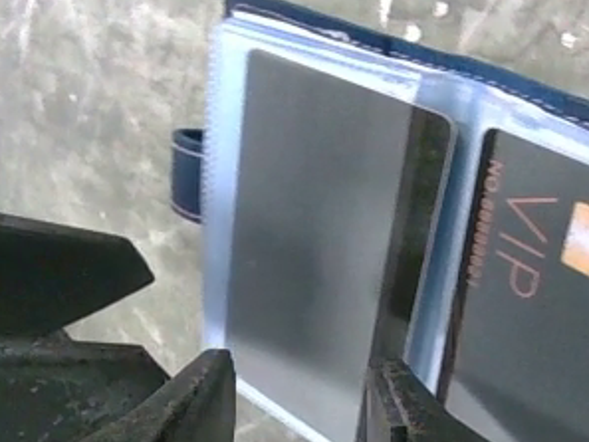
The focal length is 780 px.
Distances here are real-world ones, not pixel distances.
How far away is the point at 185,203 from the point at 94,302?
1.38 inches

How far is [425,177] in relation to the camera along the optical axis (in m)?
0.145

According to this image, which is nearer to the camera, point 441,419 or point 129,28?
point 441,419

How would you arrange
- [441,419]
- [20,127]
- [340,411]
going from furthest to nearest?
[20,127] → [340,411] → [441,419]

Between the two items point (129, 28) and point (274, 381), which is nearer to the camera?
point (274, 381)

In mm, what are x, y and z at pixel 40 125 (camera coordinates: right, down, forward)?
(-104, -39, 329)

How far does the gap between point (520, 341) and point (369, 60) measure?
0.198 ft

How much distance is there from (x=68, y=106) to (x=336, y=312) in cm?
17.3

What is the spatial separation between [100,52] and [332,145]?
0.458ft

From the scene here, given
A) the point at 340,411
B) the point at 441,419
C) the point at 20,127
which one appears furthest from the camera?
the point at 20,127

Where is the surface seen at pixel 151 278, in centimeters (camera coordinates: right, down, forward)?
(-3.6, 1.5, 19.9)

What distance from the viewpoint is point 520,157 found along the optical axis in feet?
0.424

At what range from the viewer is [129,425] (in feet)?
0.353

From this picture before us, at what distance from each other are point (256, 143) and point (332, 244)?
0.029 m

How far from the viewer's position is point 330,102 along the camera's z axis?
15.8 cm

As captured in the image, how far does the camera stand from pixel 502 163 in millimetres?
132

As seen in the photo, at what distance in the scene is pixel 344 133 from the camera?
0.157 metres

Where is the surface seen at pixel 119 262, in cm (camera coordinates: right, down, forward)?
(-4.3, 1.0, 19.4)

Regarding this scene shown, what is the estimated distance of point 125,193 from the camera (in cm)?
27.9

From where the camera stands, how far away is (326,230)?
167 mm

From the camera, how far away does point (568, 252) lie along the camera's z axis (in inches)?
4.91

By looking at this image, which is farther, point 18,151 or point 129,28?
point 18,151
